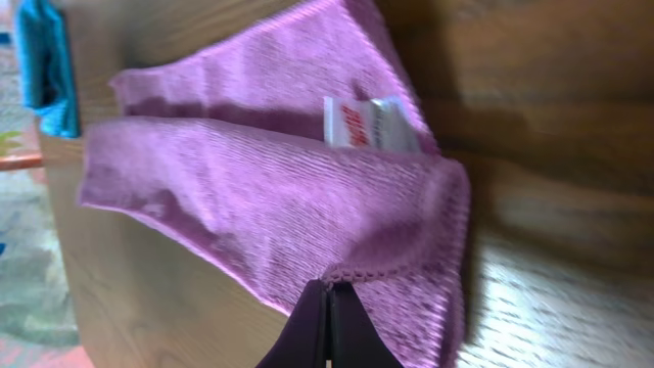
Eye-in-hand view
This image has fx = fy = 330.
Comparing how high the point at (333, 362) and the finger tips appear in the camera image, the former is lower.
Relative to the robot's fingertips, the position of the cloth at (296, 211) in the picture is higher.
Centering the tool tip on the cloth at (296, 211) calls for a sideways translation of 0.5 inches to the left.
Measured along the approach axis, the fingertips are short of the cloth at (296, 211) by 2.1 inches.
